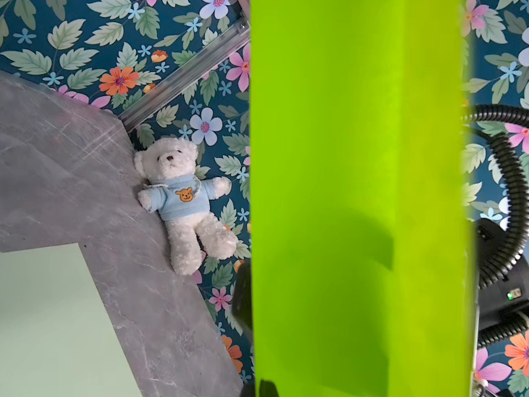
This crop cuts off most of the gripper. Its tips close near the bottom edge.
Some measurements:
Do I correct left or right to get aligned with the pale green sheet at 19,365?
left
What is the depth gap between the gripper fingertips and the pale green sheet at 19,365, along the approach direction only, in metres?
0.179 metres
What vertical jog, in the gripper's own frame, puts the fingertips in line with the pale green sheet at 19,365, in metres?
0.203 metres down
